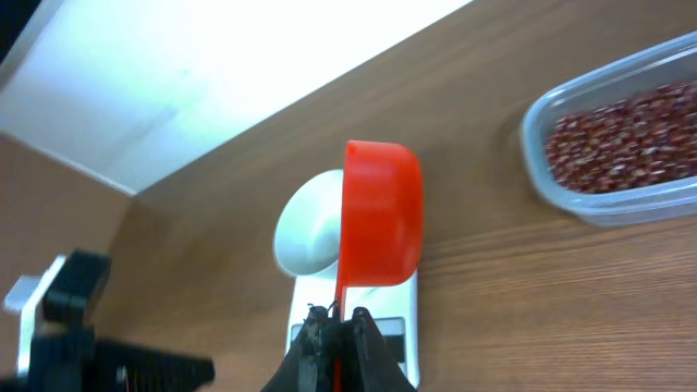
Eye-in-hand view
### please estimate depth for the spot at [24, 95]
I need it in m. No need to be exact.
0.75 meters, roughly.

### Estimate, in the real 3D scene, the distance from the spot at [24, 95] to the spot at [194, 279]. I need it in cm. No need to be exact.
It comes to 58 centimeters.

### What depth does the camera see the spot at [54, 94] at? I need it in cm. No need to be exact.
It's roughly 75 centimeters from the lens.

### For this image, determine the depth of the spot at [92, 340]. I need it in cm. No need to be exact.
Approximately 22 centimeters.

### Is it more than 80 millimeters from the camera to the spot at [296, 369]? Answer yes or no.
No

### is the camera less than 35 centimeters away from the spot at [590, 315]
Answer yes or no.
Yes

